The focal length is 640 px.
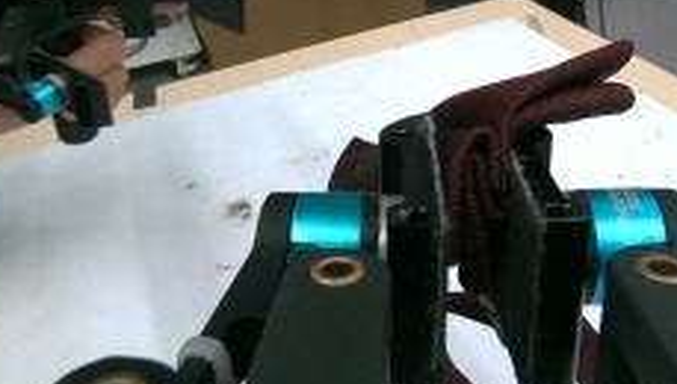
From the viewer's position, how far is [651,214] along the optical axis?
0.271 feet

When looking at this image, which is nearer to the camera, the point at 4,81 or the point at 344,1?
the point at 4,81

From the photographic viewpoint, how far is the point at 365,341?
6.1cm

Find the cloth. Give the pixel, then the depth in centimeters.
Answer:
[507,137], 10.0 centimeters

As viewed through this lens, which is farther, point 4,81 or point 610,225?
point 4,81

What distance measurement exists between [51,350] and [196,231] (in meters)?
0.110

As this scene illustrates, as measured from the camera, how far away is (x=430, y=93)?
553 mm

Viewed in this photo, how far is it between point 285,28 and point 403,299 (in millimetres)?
2029

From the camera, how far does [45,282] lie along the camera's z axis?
0.420 meters

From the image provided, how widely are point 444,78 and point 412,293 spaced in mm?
505

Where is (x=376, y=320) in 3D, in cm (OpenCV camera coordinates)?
(0.4, 1.2, 6.4)

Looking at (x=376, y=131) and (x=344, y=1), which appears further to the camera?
(x=344, y=1)

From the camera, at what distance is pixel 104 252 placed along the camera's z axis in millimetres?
437

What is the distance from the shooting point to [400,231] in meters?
0.083

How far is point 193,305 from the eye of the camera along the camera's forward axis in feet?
1.269

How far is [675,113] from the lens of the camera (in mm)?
482

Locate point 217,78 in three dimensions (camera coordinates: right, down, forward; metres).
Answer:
(-0.122, -0.117, 0.663)

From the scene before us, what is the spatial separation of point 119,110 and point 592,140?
421mm
